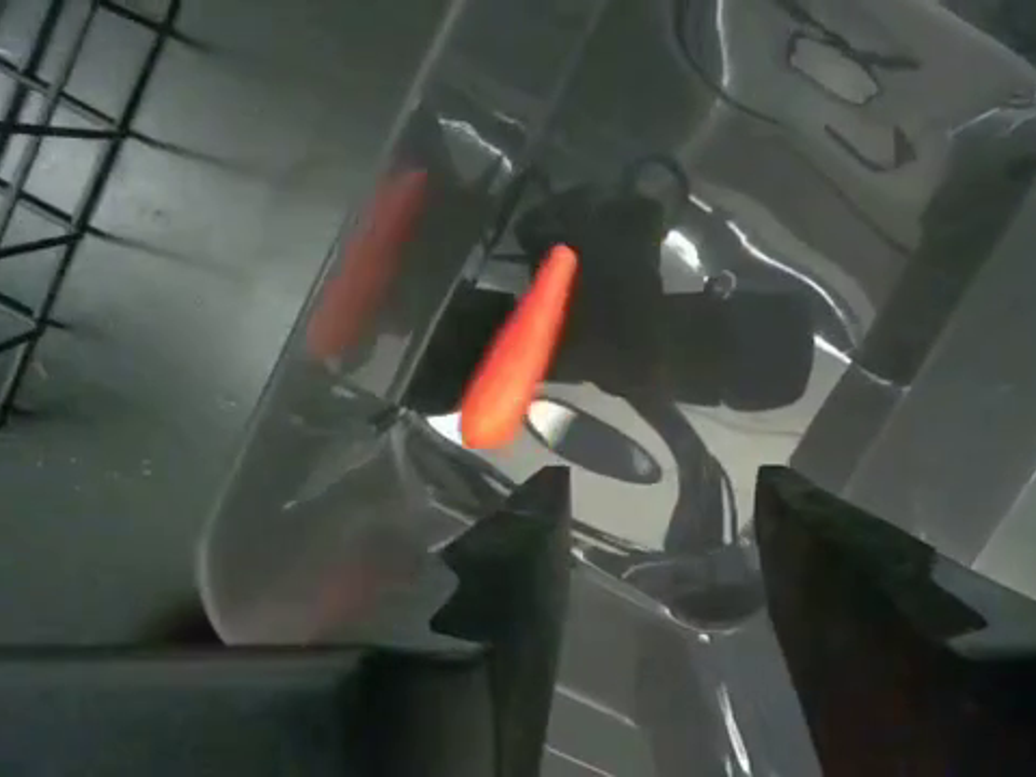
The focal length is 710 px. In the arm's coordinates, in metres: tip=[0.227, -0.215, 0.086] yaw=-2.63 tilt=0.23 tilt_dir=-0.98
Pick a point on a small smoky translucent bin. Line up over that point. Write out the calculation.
Small smoky translucent bin: pixel (639, 324)
Spot straight below the gripper: (658, 408)
Gap right in the image: about -0.005 m
Gap up in the image: about 0.024 m
Image right, in the arm's axes = (cos(yaw), sin(yaw)) = (cos(-2.63), sin(-2.63)) = (-0.872, -0.490)
Image up, in the arm's axes = (-sin(yaw), cos(yaw)) = (0.490, -0.872)
Move = gap right * image right + gap up * image up = -0.005 * (-0.872, -0.490) + 0.024 * (0.490, -0.872) = (0.016, -0.018) m
New position = tip + move = (0.227, -0.215) + (0.016, -0.018) = (0.243, -0.233) m
Length of the move = sqrt(0.016^2 + (-0.018)^2) = 0.024 m
Already lined up (within 0.02 m)? 0.024 >= 0.02, so no
